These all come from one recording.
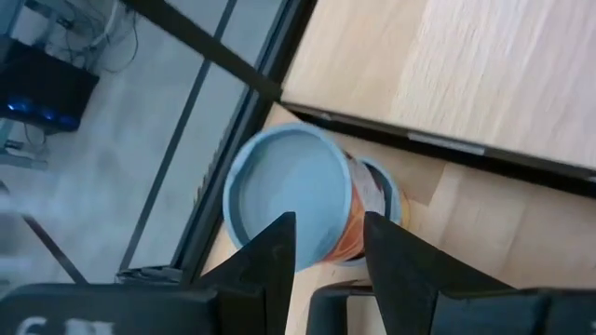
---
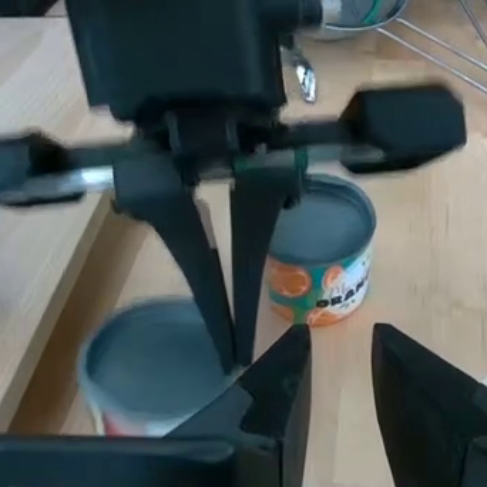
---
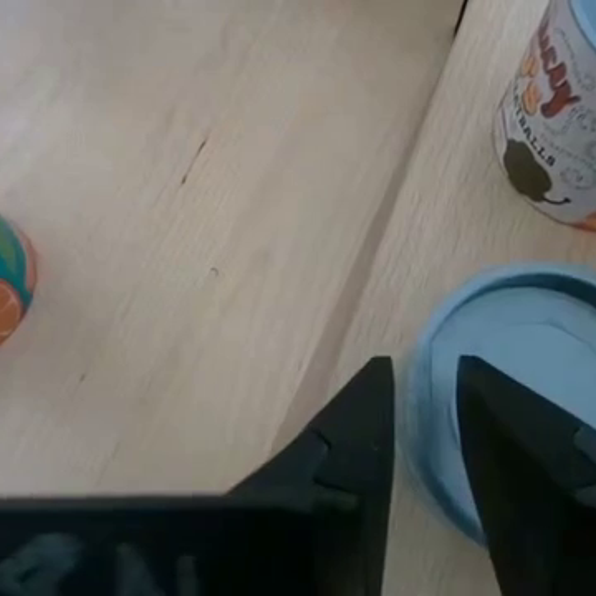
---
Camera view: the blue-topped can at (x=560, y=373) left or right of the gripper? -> right
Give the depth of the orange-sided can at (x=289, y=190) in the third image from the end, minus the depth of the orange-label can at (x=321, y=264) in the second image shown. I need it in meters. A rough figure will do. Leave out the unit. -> -0.09
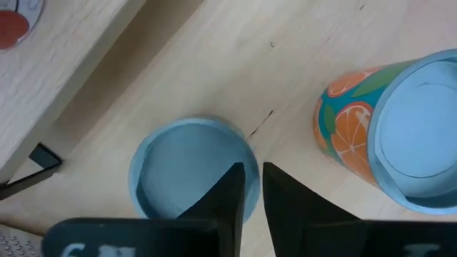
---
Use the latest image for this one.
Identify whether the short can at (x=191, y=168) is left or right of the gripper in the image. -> left
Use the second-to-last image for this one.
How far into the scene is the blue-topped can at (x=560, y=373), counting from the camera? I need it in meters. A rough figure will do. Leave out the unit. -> 0.12
